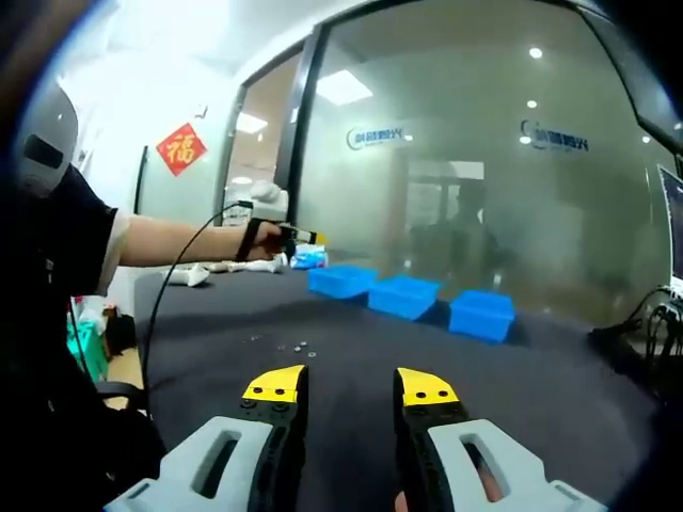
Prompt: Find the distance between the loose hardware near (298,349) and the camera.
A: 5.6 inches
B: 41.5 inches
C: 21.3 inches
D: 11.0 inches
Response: D

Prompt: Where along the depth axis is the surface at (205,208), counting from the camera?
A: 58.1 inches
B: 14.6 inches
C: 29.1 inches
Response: A

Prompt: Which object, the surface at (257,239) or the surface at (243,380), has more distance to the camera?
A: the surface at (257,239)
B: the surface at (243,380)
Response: A

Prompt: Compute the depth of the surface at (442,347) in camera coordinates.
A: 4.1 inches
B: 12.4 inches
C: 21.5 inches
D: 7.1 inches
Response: B

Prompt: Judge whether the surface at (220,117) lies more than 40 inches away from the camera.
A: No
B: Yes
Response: B

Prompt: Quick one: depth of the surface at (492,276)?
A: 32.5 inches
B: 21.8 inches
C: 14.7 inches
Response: B

